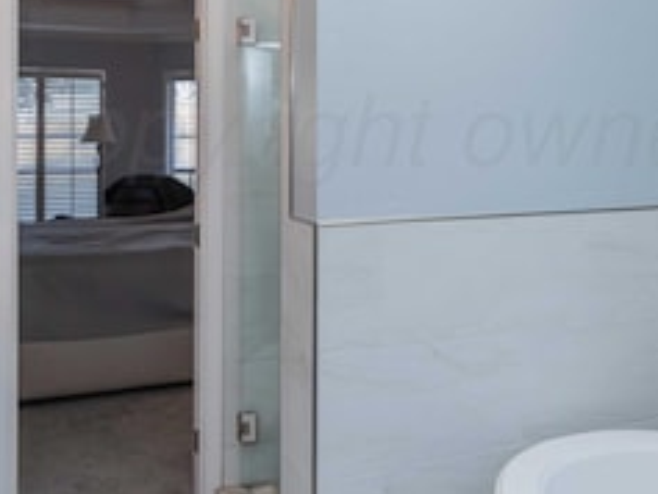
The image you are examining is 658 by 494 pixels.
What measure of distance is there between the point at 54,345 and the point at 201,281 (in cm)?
163

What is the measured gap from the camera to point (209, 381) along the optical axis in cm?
302

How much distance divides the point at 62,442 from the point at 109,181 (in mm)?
3346

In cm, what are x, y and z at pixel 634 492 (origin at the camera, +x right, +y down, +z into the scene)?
(75, 59, 195)

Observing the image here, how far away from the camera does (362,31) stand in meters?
1.85

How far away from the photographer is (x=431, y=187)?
1.95m

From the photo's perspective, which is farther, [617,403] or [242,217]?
[242,217]

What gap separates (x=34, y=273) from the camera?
13.8ft

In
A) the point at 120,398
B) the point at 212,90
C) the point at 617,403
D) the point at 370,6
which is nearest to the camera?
the point at 370,6

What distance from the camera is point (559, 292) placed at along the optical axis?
2.10m

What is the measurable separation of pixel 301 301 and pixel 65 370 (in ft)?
8.82

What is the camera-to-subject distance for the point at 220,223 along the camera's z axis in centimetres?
291

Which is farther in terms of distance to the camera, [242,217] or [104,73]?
[104,73]

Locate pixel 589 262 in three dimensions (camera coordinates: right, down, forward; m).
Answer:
(0.72, 0.04, 2.12)

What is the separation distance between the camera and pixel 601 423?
220cm

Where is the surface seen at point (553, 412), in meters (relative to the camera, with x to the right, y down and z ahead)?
(0.61, 0.43, 2.14)

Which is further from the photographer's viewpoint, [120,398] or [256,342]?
[120,398]

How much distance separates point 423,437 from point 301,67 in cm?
97

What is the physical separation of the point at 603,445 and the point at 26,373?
3172 millimetres

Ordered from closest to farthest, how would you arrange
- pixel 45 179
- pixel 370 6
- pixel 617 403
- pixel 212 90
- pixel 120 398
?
pixel 370 6, pixel 617 403, pixel 212 90, pixel 120 398, pixel 45 179

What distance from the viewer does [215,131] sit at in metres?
2.85

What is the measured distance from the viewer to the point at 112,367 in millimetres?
4398

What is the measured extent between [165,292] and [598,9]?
9.81 ft
